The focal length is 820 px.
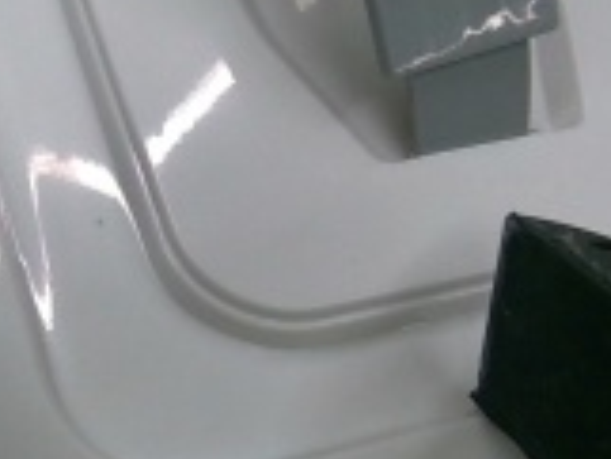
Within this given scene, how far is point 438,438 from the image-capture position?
4.12 inches

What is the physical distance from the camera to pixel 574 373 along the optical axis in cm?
9.3

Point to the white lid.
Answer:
[222,149]

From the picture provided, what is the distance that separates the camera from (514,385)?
0.335 ft

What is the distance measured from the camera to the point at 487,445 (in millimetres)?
105
